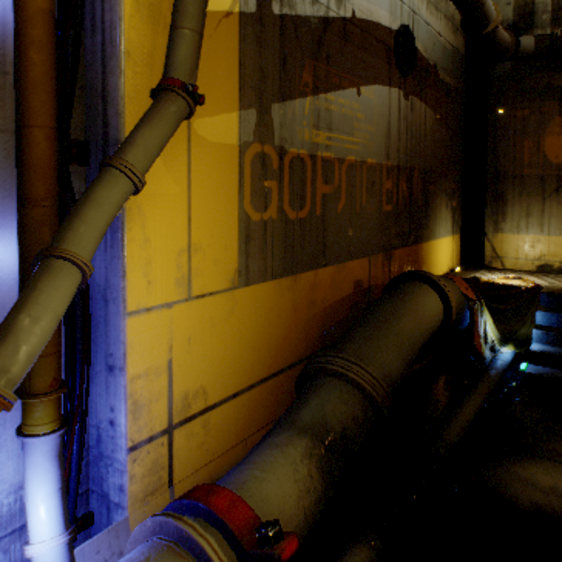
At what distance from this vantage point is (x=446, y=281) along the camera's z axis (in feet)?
23.2

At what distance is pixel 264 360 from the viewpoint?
5.40 m

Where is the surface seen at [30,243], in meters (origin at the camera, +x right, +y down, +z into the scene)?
(-1.62, -0.27, 3.23)

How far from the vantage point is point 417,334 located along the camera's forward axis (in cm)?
555

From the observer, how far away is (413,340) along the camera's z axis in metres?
5.44

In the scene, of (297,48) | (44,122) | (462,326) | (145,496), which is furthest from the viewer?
(462,326)

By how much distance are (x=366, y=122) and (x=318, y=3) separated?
6.10 ft

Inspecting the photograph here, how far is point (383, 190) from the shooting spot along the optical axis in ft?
24.7

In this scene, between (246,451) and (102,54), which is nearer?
(102,54)

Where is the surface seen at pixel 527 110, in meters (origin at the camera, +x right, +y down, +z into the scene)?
(5.41, -3.77, 10.30)

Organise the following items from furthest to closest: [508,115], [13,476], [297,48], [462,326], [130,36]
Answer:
[508,115] → [462,326] → [297,48] → [13,476] → [130,36]

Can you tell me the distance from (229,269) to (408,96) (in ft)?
17.1

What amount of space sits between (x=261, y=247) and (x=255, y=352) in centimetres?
108

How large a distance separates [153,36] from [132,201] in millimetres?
1307

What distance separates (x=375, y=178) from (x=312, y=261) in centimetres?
210

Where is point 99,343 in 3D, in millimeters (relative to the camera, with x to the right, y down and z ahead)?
(-1425, 461, 4033)

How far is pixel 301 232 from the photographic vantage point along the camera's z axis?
5.73 m

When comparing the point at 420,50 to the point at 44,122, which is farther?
the point at 420,50

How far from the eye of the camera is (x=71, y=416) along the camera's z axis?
4.00 meters

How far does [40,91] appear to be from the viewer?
3.07 meters

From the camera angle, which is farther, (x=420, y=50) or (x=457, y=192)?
(x=457, y=192)

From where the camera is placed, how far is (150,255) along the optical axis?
12.9ft

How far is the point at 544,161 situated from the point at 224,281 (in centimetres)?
877
